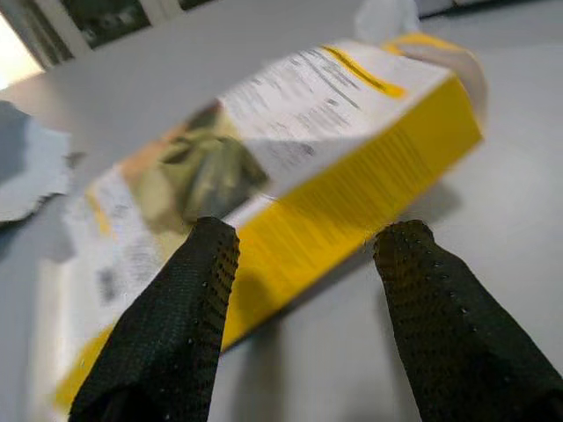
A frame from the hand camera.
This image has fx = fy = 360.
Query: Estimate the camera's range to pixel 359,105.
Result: 13 cm.
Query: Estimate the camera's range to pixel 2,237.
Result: 25 cm.
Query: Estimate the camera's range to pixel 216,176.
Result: 14 cm.
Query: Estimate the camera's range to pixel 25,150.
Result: 30 cm.
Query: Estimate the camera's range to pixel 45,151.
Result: 30 cm.
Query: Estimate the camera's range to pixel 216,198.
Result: 13 cm.
